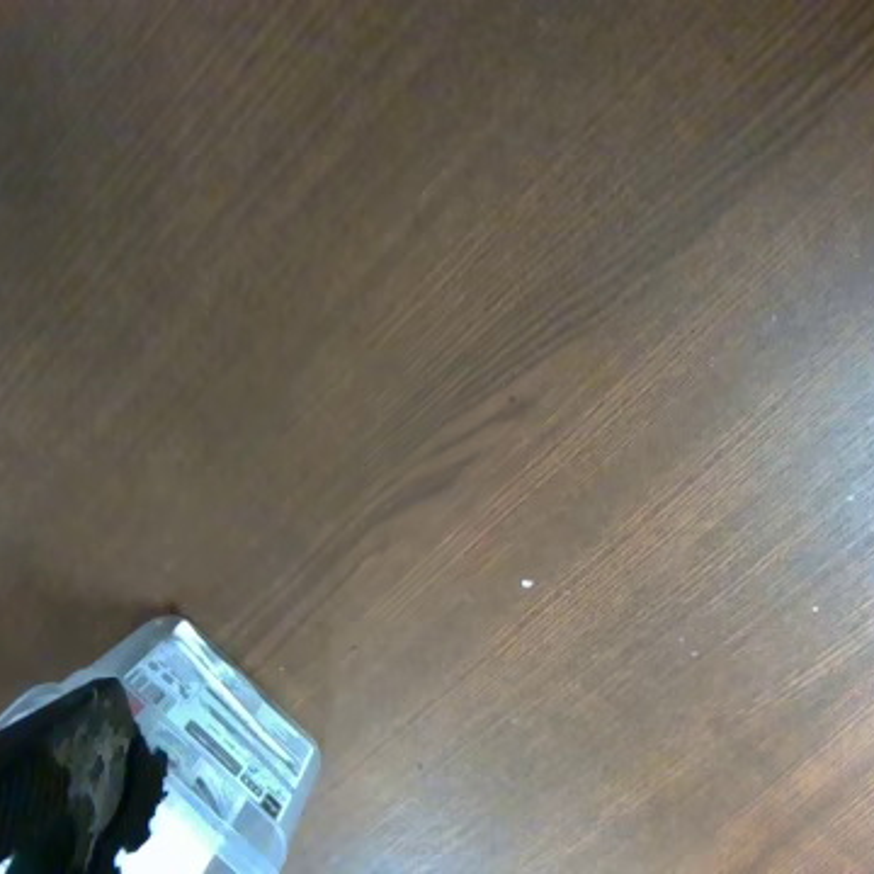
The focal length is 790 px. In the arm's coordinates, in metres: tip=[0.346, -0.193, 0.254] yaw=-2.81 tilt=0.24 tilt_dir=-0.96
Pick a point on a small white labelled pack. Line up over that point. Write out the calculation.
Small white labelled pack: pixel (217, 744)
Spot straight below the gripper: (555, 397)
Error right in the picture: about -0.148 m
Error up in the picture: about -0.152 m
Picture right, in the arm's axes = (cos(yaw), sin(yaw)) = (cos(-2.81), sin(-2.81)) = (-0.946, -0.326)
Picture up, in the arm's axes = (-sin(yaw), cos(yaw)) = (0.326, -0.946)
Move = error right * picture right + error up * picture up = -0.148 * (-0.946, -0.326) + (-0.152) * (0.326, -0.946) = (0.090, 0.192) m
Target = tip + move = (0.346, -0.193) + (0.090, 0.192) = (0.436, -0.001) m
Length of the move = sqrt(0.090^2 + 0.192^2) = 0.212 m
Lined up already (within 0.02 m)? 0.212 >= 0.02, so no
